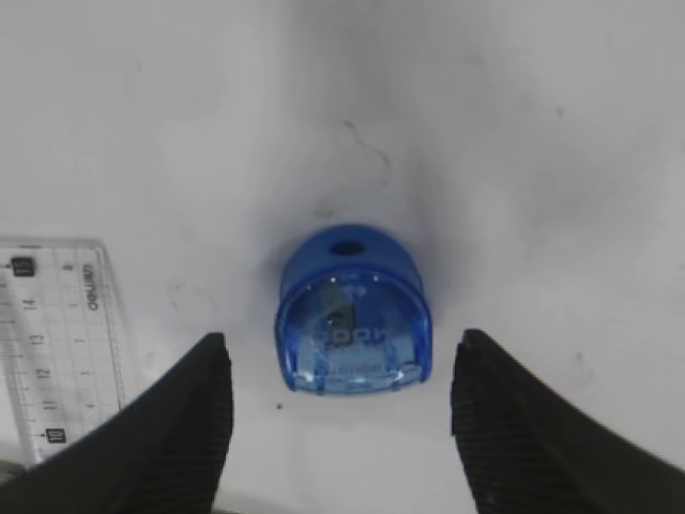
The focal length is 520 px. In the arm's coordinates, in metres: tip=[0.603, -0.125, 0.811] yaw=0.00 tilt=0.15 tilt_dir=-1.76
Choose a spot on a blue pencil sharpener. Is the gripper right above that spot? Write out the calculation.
Blue pencil sharpener: at (354, 311)
Spot straight below the gripper: (339, 346)
Offset right in the picture ≈ 0.003 m
Offset up in the picture ≈ 0.012 m
Picture right, in the arm's axes = (cos(yaw), sin(yaw)) = (cos(0.00), sin(0.00)) = (1.000, 0.000)
Picture up, in the arm's axes = (-sin(yaw), cos(yaw)) = (0.000, 1.000)
Move = offset right · picture right + offset up · picture up = 0.003 · (1.000, 0.000) + 0.012 · (0.000, 1.000) = (0.003, 0.012) m
New position = tip + move = (0.603, -0.125) + (0.003, 0.012) = (0.606, -0.113) m
Length of the move = √(0.003² + 0.012²) = 0.012 m
Lined up (within 0.02 m)? 0.012 < 0.02, so yes
